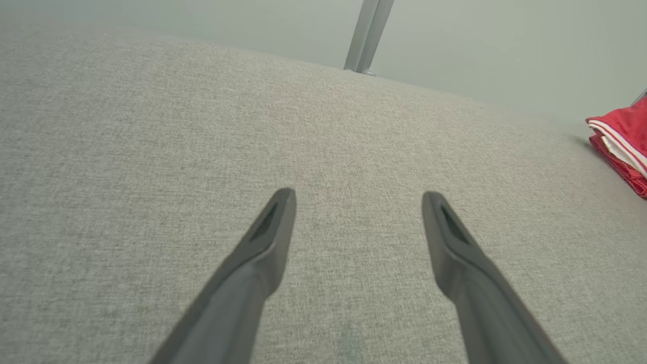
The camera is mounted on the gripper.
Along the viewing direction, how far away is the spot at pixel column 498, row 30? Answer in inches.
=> Roughly 27.2 inches from the viewpoint.
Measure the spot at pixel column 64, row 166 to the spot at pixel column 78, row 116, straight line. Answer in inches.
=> Roughly 1.7 inches.
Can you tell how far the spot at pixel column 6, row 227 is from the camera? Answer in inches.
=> Roughly 5.5 inches from the viewpoint.
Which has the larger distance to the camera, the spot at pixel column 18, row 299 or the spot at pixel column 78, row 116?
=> The spot at pixel column 78, row 116 is the more distant one.
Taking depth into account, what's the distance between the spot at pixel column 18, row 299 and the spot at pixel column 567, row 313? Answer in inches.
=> roughly 10.7 inches
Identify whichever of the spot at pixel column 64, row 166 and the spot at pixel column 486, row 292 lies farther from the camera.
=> The farther one is the spot at pixel column 64, row 166.
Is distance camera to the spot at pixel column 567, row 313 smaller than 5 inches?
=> no
